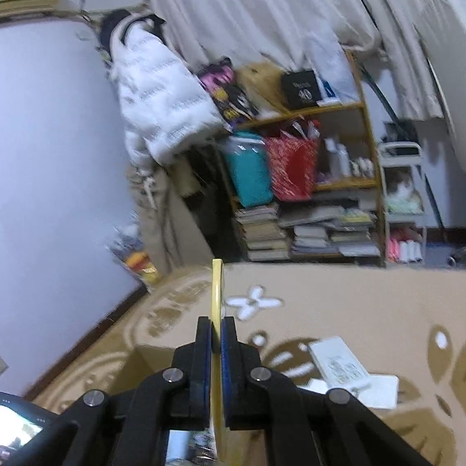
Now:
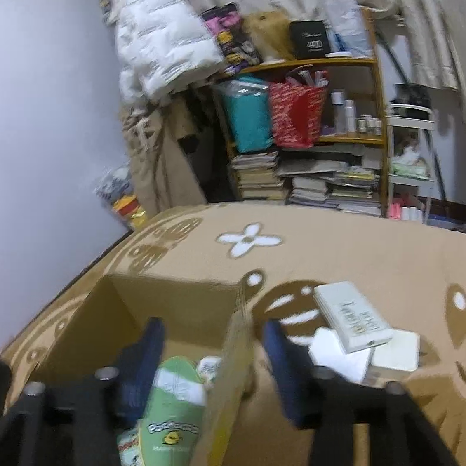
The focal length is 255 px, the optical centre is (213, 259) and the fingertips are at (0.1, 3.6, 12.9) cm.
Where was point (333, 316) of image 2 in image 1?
[324, 369]
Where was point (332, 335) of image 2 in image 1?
[322, 385]
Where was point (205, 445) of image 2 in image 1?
out of view
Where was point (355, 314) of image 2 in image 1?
[341, 367]
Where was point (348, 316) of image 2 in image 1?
[335, 368]
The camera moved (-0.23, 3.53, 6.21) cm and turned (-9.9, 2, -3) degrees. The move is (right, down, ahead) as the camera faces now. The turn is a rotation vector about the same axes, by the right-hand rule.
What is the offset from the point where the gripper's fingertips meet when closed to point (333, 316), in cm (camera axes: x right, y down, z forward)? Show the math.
Same point in image 1: (324, 369)
Lens distortion: too large to triangulate
Depth: about 22.9 cm
Right of the camera: about 11.9 cm
Down from the camera: about 5.7 cm
From the fingertips = (right, down, depth) - fingertips = (11.9, 5.7, 22.9) - (0.1, 3.6, 12.9) = (11.8, 2.1, 10.0) cm
Is that point where the fingertips would close? no
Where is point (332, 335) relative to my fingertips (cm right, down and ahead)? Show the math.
Same point in image 1: (322, 385)
Lens distortion: too large to triangulate
Depth: about 22.1 cm
Right of the camera: about 11.6 cm
Down from the camera: about 7.5 cm
From the fingertips = (right, down, depth) - fingertips = (11.6, 7.5, 22.1) - (0.1, 3.6, 12.9) = (11.5, 3.9, 9.2) cm
Is that point where the fingertips would close? no
